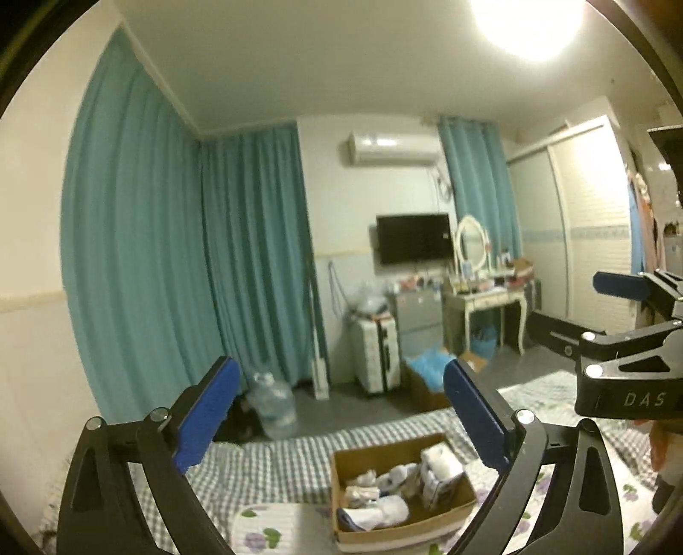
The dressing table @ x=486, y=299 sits 1.94 m from the camera.
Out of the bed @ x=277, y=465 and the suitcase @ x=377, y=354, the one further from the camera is the suitcase.
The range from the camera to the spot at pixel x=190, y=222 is 1.71 m.
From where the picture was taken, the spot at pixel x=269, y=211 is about 2.12 m away.
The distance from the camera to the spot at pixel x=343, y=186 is 2.17 m.
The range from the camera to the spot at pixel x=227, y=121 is 1.86 m.
